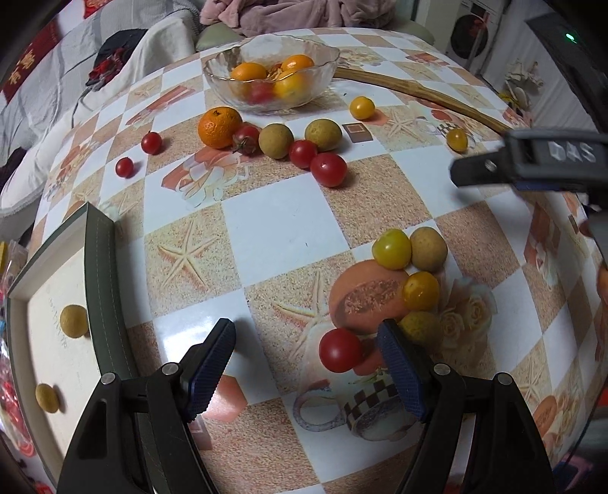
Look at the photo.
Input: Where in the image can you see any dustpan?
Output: Dustpan not found.
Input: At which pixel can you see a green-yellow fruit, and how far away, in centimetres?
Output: (420,327), 10.1cm
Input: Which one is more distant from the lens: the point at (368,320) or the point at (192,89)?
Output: point at (192,89)
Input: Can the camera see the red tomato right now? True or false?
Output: True.
